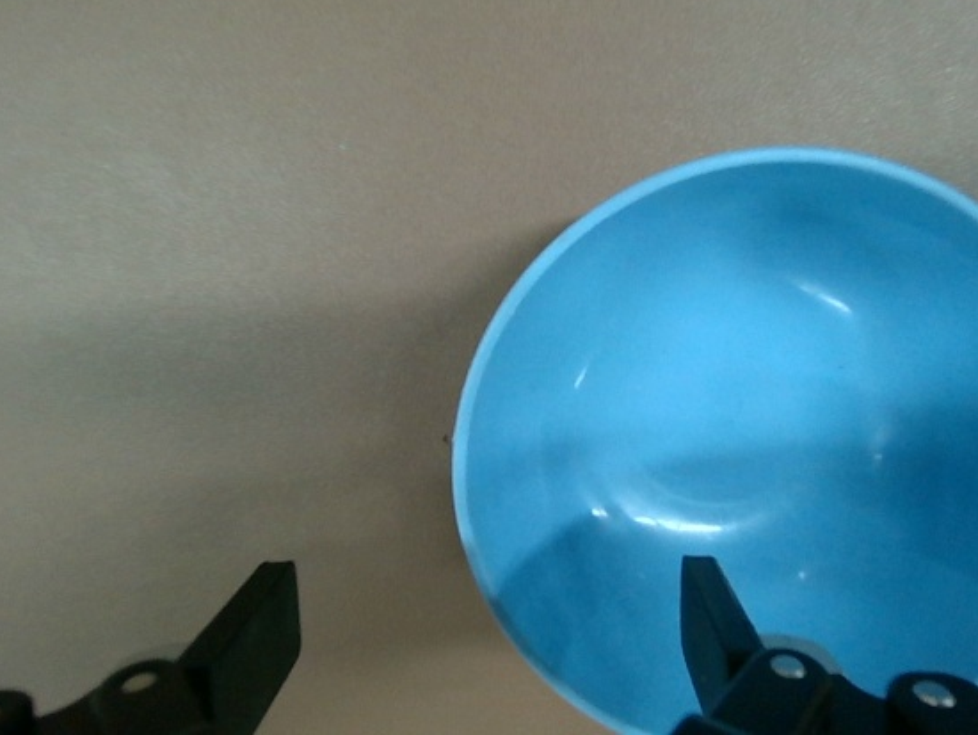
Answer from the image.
With a tolerance of 42 mm, is the gripper pointed at the blue bowl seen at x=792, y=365? -> no
How far does the TCP still need to travel forward to reach the level of the blue bowl? Answer in a sentence. -> The fingertips would draw even with the blue bowl after a forward move of 24 mm.
